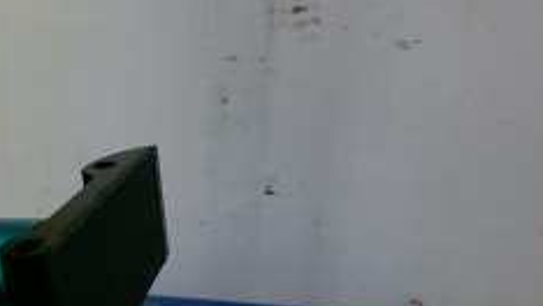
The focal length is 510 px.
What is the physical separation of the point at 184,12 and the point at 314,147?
0.465 feet

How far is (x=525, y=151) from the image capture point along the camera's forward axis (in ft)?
1.105

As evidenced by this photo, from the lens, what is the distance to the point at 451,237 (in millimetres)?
349

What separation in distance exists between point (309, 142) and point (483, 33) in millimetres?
145

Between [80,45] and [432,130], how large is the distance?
27.8 centimetres

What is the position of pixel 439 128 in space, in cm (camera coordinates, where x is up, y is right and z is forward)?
(1.7, 12.0, 34.9)

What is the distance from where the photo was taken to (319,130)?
1.210ft

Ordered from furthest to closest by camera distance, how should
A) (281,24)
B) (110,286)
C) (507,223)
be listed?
(281,24) → (507,223) → (110,286)

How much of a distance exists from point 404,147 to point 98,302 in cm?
30.2

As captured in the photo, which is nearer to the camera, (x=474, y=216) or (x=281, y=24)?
(x=474, y=216)

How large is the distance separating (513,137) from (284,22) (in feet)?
0.605

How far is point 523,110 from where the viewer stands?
33.6 cm

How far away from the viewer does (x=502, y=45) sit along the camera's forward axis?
0.338 metres

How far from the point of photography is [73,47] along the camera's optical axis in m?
0.411

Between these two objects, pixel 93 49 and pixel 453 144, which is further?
pixel 93 49

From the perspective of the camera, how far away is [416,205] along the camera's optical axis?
1.163ft

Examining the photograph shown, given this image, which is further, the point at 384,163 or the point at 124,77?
the point at 124,77

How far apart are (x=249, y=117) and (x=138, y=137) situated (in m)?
0.090

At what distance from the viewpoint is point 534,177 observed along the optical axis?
33.6 cm

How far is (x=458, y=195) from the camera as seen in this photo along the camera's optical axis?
1.141ft

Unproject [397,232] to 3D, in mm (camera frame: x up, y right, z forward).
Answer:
(-58, 92, 358)

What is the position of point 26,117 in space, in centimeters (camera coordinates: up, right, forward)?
(2.9, -19.4, 42.3)

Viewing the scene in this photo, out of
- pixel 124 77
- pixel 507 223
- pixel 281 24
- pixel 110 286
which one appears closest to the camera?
pixel 110 286
